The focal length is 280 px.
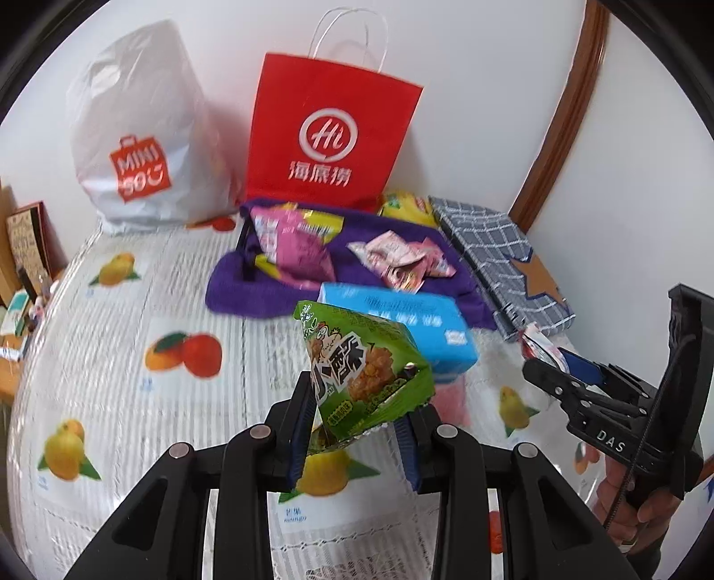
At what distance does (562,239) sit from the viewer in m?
0.544

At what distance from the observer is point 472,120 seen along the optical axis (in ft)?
1.497

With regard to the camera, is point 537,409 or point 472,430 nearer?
point 472,430

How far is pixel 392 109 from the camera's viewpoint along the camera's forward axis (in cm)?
31.8

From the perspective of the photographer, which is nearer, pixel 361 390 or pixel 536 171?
pixel 361 390

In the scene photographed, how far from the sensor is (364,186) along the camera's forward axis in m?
0.417

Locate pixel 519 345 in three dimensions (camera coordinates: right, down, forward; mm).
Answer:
(265, 57, 375)

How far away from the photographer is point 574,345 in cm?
51.6

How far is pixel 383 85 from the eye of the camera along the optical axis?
0.944 feet

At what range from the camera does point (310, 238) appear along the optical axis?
0.929ft

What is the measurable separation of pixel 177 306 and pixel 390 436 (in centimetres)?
26.2

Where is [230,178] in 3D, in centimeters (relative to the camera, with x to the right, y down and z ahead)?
(-19.6, -21.2, 37.6)

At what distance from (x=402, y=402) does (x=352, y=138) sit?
39.6cm

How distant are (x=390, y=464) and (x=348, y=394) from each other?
173 millimetres

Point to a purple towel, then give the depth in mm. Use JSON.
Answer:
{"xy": [286, 290], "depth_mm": 275}

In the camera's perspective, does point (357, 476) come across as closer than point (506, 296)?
Yes

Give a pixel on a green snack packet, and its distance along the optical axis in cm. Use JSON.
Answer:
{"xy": [364, 366], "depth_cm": 8.2}

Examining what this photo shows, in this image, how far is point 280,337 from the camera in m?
0.277

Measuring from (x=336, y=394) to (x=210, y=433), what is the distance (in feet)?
0.557
